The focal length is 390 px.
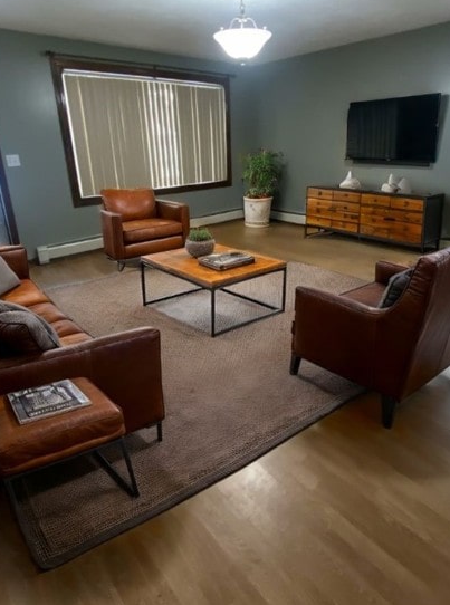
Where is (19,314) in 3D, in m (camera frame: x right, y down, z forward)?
(-0.82, 0.04, 1.61)

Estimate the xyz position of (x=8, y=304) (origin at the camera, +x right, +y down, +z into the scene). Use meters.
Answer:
(-0.95, 0.00, 1.77)

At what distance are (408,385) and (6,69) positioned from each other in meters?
4.78

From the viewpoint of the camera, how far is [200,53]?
16.3ft

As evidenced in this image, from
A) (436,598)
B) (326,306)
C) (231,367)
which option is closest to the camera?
(436,598)

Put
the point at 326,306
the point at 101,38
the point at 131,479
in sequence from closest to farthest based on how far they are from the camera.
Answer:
1. the point at 131,479
2. the point at 326,306
3. the point at 101,38

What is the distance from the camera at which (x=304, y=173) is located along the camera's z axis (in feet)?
19.3

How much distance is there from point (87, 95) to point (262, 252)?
2870mm

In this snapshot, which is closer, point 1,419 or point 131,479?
point 1,419

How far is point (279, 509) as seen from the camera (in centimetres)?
159

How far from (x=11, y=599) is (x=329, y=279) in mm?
3251

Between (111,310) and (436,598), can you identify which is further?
(111,310)

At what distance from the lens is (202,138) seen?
5809 millimetres

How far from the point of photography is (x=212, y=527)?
1.54 meters

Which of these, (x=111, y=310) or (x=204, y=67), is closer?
(x=111, y=310)

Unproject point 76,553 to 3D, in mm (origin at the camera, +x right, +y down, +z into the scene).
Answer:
(-503, 844, 1460)

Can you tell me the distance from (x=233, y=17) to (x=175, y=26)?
66cm

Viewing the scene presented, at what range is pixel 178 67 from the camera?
515 centimetres

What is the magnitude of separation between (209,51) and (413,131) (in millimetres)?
2844

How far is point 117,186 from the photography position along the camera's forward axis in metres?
5.21

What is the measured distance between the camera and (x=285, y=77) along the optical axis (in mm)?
5615

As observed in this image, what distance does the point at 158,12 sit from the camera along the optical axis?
336cm

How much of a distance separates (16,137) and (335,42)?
13.2 feet
